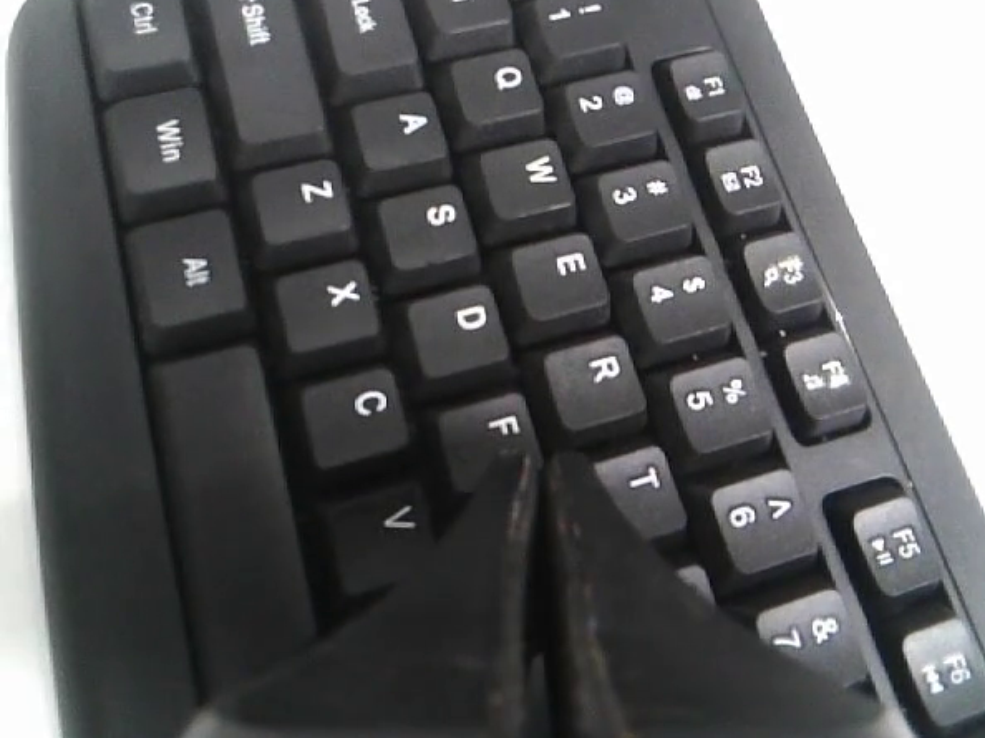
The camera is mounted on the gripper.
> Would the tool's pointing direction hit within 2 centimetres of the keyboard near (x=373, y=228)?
no
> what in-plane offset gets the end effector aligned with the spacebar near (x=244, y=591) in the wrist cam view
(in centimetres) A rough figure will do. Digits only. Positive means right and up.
[-4, +0]
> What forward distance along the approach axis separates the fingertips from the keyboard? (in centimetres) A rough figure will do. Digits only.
3
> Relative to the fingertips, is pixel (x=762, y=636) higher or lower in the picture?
lower
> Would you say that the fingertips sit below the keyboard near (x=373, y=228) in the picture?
yes
